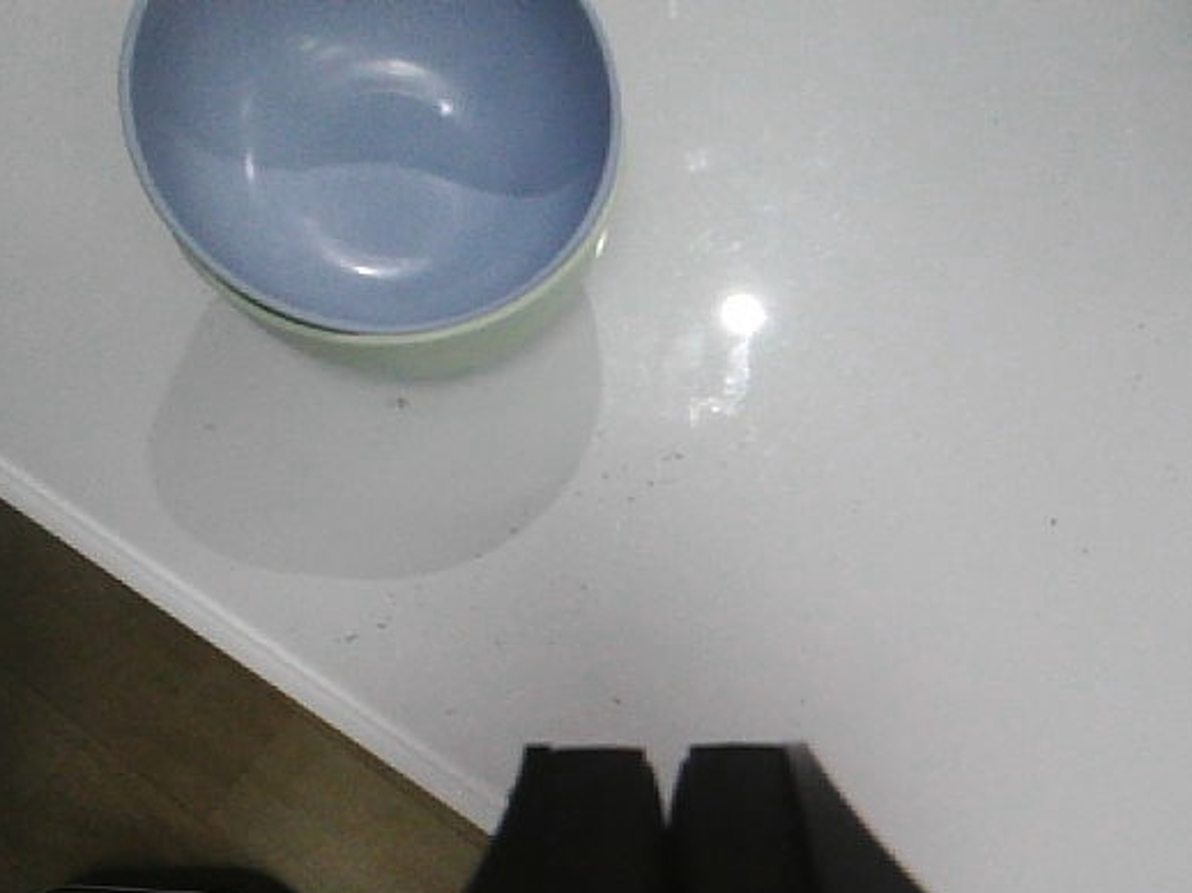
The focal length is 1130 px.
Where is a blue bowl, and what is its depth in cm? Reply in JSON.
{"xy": [373, 166], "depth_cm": 38.0}
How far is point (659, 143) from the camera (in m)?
0.405
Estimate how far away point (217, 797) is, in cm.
103.9
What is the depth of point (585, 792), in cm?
10.3
